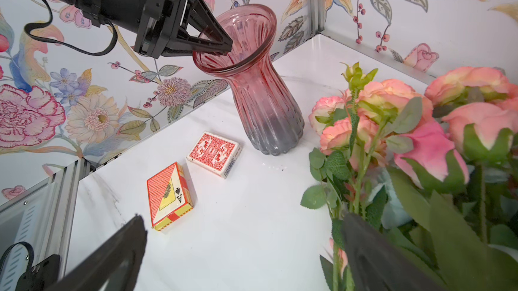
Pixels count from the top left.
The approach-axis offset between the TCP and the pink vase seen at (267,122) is 185 mm.
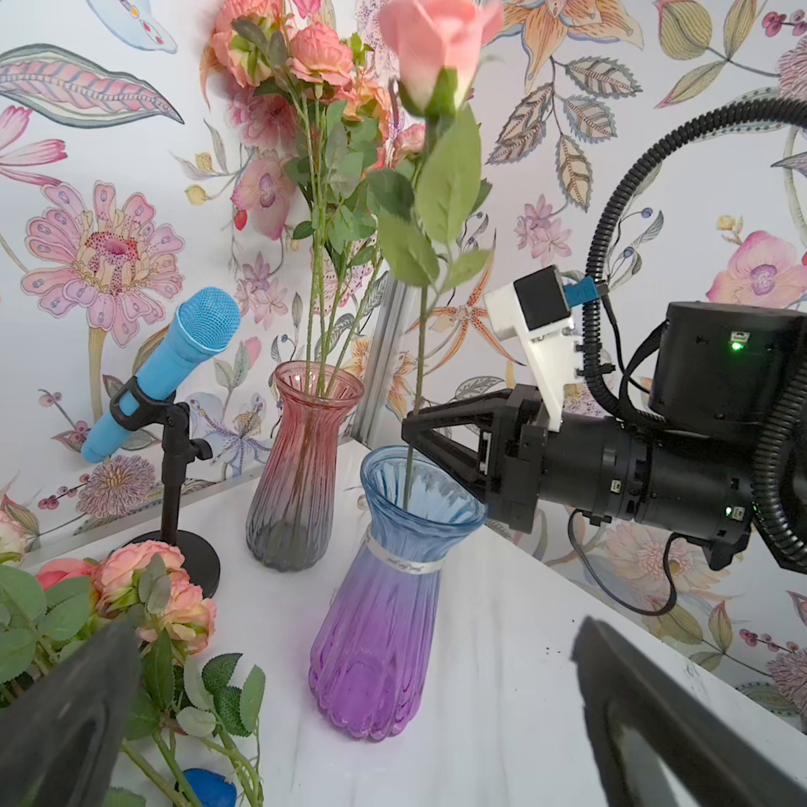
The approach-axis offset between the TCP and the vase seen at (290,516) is 334 mm.
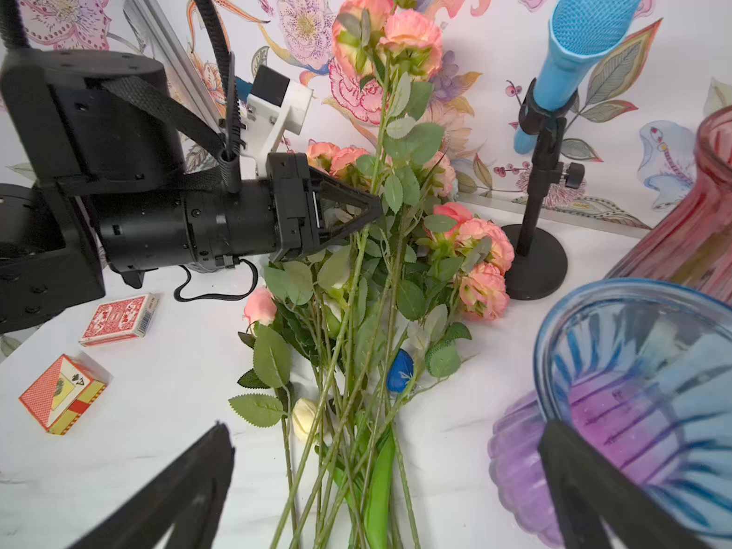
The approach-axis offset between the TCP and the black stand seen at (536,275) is 289 mm.
